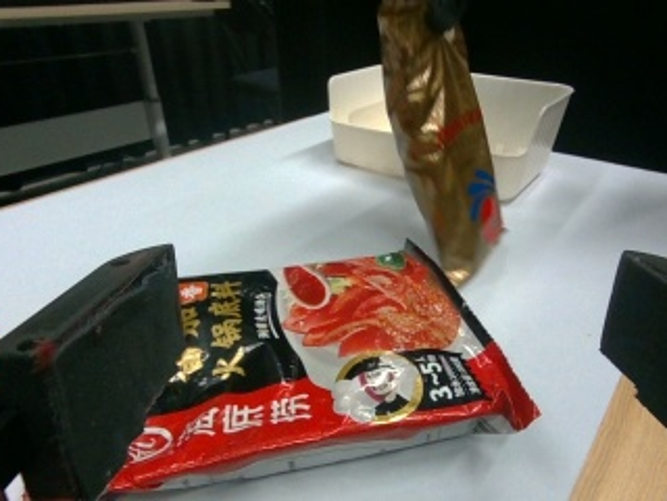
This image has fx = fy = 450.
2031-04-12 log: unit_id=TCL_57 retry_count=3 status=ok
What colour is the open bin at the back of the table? Off-white
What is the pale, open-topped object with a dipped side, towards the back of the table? A plastic storage bin
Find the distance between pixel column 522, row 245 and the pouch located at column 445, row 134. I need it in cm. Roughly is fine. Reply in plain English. Just about 14 centimetres.
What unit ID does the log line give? TCL_57
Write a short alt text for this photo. Two shiny food packets and an open plastic bin on a pale tabletop, seen between dark gripper fingers.
